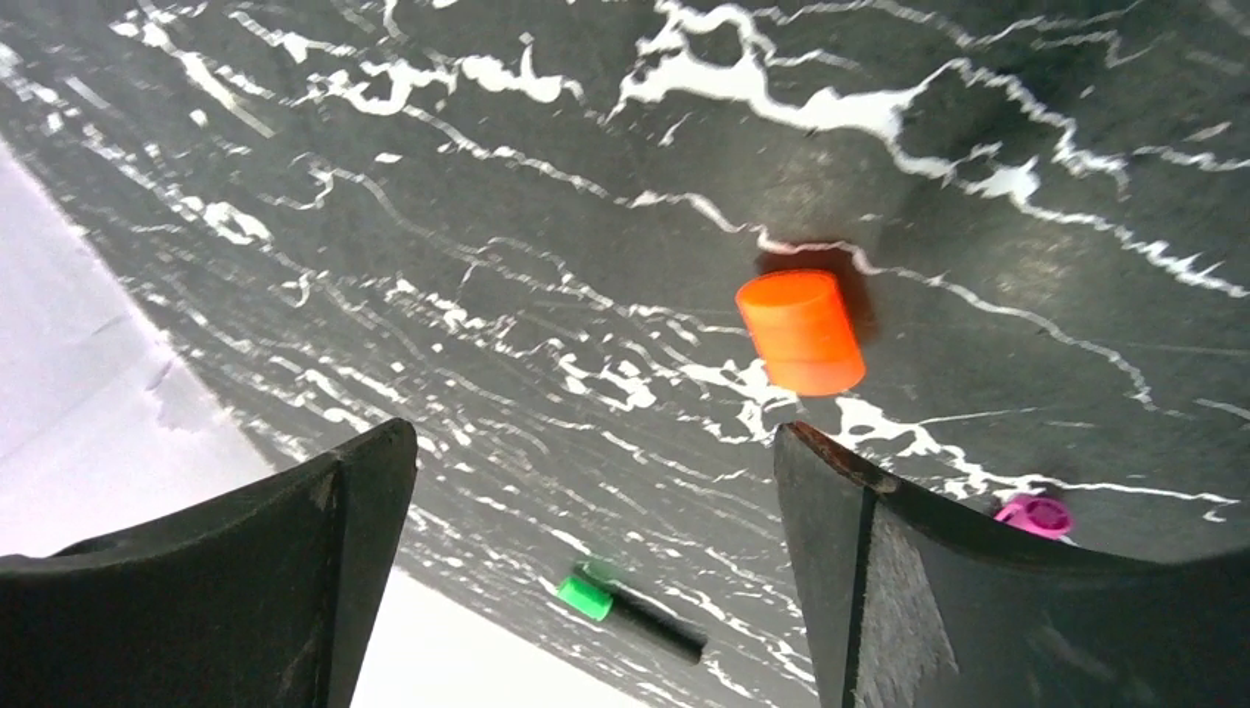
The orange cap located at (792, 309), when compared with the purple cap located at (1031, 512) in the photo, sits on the left.
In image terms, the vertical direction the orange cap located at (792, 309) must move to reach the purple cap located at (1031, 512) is down.
